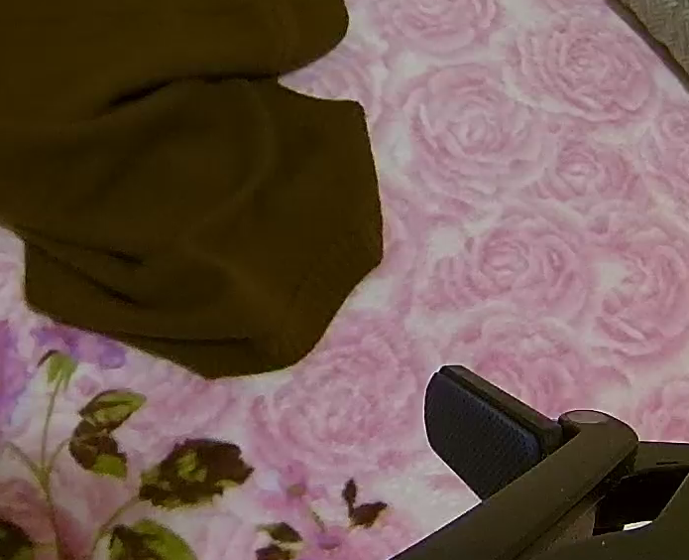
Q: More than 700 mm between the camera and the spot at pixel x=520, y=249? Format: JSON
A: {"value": false}
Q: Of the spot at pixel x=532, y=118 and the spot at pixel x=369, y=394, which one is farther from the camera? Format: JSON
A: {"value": "spot at pixel x=532, y=118"}
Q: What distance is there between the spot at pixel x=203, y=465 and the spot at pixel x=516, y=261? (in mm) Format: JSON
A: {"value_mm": 259}
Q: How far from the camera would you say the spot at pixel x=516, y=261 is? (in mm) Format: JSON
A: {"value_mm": 526}
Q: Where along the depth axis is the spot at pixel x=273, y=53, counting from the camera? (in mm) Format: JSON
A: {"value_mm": 538}
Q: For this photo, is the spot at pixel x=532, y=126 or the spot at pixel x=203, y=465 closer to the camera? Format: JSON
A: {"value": "spot at pixel x=203, y=465"}
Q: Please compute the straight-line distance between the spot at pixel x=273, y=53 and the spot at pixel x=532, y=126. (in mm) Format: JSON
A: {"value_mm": 221}
